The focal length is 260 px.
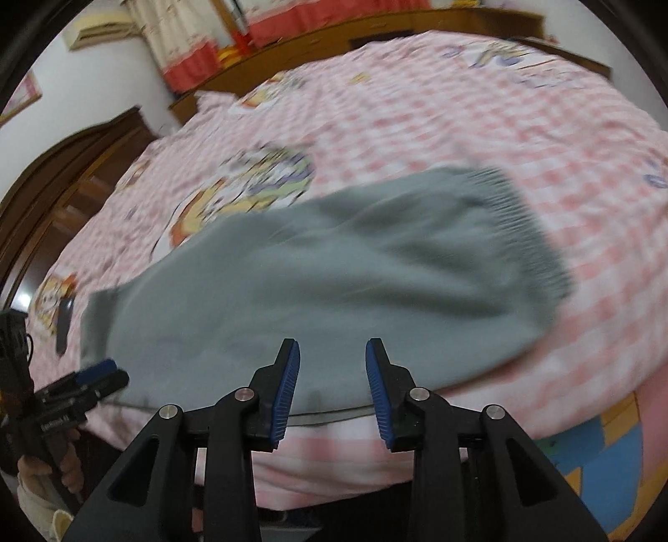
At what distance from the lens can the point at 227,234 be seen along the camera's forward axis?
235mm

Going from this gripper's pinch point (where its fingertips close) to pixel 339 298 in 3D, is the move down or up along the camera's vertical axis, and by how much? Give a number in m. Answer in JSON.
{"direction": "up", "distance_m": 0.025}

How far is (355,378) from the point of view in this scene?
0.141 metres

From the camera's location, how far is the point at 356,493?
5.07 inches

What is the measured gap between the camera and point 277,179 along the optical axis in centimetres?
31.7

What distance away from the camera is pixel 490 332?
0.409ft

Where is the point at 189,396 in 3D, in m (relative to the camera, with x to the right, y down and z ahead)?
(-0.127, 0.102, 0.184)

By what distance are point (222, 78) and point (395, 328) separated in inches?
96.70

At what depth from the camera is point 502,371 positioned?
119 millimetres

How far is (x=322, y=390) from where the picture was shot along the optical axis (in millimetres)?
143

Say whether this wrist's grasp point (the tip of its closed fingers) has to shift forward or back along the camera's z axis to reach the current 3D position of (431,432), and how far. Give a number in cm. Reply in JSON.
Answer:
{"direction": "back", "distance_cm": 7.1}

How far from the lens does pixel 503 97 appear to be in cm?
25.7

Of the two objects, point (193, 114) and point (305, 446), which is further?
point (193, 114)

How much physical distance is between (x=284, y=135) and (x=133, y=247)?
408mm

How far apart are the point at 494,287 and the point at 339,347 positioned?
0.101m

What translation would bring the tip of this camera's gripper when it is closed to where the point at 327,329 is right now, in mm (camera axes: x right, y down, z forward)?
(-5, -5, 35)

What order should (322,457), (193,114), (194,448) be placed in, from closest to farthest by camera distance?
(194,448) < (322,457) < (193,114)

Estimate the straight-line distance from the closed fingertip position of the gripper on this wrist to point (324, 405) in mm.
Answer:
40

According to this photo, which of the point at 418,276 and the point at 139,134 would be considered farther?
the point at 139,134

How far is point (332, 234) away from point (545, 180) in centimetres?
21.5

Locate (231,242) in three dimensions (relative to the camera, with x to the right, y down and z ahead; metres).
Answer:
(-0.098, -0.036, 0.230)

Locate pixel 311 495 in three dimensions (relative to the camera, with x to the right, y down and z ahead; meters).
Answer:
(-0.016, 0.150, 0.133)

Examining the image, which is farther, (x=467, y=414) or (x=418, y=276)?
(x=418, y=276)

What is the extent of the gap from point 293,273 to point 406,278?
0.277 ft

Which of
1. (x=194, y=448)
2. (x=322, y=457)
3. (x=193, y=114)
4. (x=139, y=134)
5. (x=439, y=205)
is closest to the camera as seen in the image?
(x=194, y=448)

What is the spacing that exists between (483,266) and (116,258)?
686mm

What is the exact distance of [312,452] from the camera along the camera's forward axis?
0.424ft
